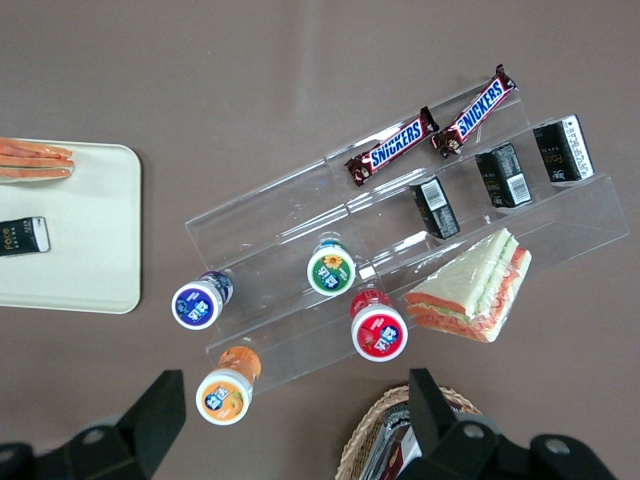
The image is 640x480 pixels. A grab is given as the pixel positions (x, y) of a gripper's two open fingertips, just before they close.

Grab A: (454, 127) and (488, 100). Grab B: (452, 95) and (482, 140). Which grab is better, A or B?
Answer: B

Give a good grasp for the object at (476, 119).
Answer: [[456, 104], [482, 128]]

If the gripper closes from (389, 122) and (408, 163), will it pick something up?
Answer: Yes

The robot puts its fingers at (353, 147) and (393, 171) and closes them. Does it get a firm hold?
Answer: Yes

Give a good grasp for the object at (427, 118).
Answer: [[380, 134], [400, 164]]

